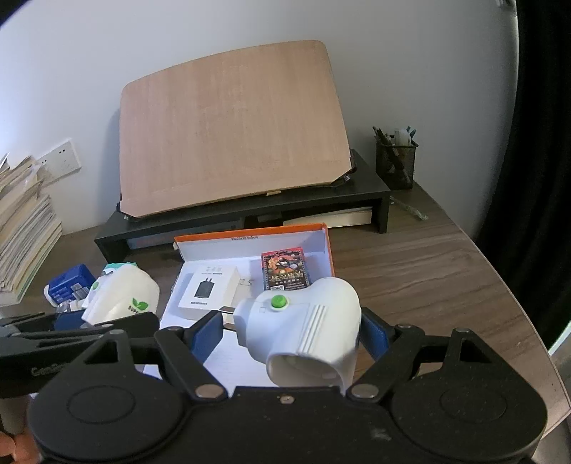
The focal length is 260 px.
<question>From the camera, how far is the surface at x=264, y=157, in millimetres? Answer in JSON.</question>
<answer>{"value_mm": 385}</answer>
<question>Could you estimate how far the surface at x=293, y=58 is from the camera, in millimetres? Answer in JSON.</question>
<answer>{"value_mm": 368}</answer>
<question>Next: the surface at x=389, y=268 or the surface at x=438, y=317, which is closer to the camera? Answer in JSON.</question>
<answer>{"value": "surface at x=438, y=317"}</answer>
<question>distance camera the surface at x=104, y=167
Give it in millimetres. Answer in JSON.</question>
<answer>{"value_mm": 504}</answer>
